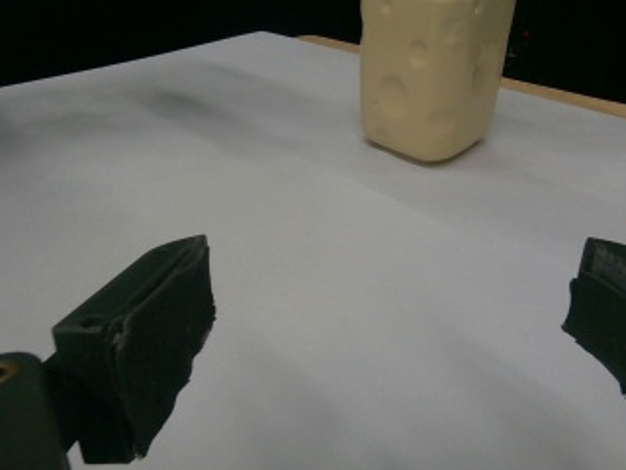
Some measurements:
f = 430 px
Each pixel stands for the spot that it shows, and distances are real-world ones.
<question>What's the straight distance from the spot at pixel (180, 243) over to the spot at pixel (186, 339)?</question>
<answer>Straight line: 1.9 cm.</answer>
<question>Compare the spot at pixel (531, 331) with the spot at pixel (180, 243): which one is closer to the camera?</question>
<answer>It looks like the spot at pixel (180, 243) is nearer.</answer>
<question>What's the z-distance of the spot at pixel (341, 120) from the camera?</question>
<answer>Depth: 38.2 cm.</answer>
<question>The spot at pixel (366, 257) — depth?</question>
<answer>23.1 cm or so.</answer>
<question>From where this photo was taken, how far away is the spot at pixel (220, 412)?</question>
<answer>Maybe 16.6 cm.</answer>
